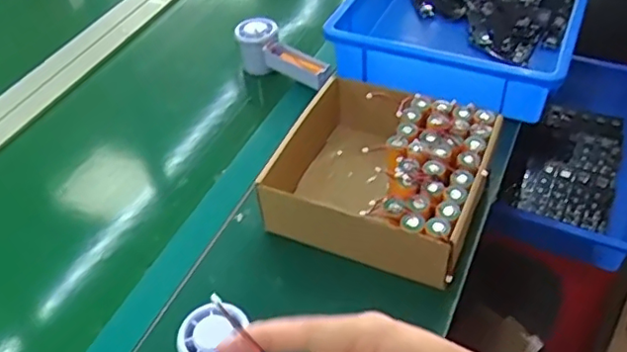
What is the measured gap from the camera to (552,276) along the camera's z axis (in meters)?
1.088

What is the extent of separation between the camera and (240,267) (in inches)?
23.16

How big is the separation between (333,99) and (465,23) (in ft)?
0.972

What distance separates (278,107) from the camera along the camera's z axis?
81.3cm

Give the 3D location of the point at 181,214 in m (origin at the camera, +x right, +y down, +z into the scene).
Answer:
(-0.146, 0.042, 0.662)

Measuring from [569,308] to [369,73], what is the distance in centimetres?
65.5

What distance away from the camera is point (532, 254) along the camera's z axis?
1045 mm

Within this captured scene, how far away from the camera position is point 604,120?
1111mm

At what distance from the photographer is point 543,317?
114.3cm

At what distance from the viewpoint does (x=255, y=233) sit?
24.42 inches

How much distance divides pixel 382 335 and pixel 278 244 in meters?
0.320

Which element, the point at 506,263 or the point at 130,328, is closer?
the point at 130,328

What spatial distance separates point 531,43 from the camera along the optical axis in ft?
2.691

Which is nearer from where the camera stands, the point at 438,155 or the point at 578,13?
the point at 438,155

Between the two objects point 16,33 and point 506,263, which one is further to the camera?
point 16,33

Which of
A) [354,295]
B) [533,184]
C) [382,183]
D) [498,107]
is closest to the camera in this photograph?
[354,295]

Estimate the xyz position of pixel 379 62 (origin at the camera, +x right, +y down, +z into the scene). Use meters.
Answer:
(0.082, -0.141, 0.743)

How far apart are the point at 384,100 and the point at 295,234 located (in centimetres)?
16.6

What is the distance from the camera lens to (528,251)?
103.2 centimetres

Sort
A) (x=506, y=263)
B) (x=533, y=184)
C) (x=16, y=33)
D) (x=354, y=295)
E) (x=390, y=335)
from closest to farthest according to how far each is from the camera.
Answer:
(x=390, y=335) → (x=354, y=295) → (x=533, y=184) → (x=506, y=263) → (x=16, y=33)

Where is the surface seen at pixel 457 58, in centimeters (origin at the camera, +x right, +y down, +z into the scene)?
(16.5, -13.4, 68.3)

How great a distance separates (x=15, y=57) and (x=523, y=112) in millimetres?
1251

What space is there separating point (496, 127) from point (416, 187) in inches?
4.50
